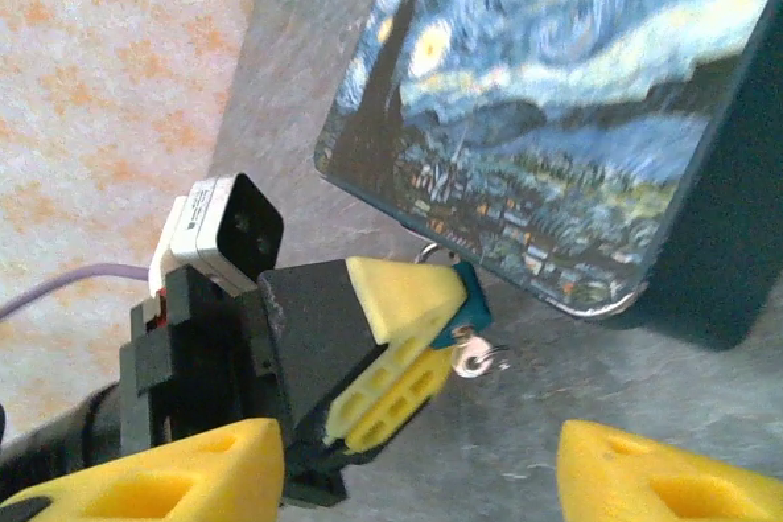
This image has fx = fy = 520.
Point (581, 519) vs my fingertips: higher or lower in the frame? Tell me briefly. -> Point (581, 519) is lower in the frame.
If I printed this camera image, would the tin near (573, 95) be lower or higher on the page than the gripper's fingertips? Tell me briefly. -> In the camera image, the tin near (573, 95) appears higher than the gripper's fingertips.
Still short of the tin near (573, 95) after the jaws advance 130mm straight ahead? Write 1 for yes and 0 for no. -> 0
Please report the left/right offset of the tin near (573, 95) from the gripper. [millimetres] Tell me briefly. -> Roughly 39mm right.
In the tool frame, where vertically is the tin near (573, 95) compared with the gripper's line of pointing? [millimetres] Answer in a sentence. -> That's 50mm up, gripper frame.
